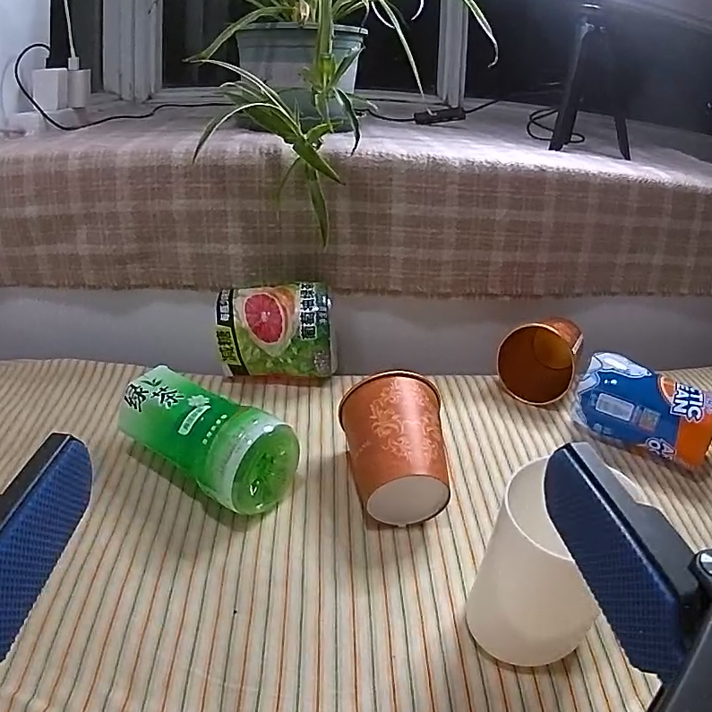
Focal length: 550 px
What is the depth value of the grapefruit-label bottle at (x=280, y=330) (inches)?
17.3 inches
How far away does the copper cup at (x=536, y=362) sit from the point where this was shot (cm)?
45.1 centimetres
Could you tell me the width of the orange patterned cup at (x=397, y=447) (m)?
0.060 metres
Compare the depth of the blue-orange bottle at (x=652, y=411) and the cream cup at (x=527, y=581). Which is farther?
The blue-orange bottle
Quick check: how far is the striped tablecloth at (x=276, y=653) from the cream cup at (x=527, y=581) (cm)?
12.8 centimetres
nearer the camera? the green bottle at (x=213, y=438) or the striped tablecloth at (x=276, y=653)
The striped tablecloth
